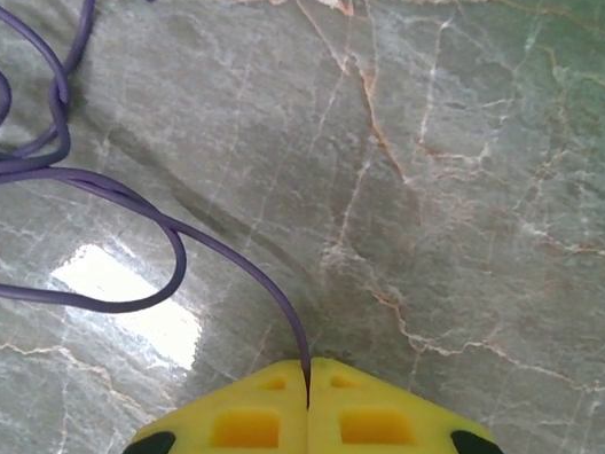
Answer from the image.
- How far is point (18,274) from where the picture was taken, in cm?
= 9.4
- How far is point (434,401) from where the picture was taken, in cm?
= 9.4
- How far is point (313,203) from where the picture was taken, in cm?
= 8.9
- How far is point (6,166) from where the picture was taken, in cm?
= 8.7
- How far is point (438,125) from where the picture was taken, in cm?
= 8.6
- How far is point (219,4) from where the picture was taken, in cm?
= 8.4
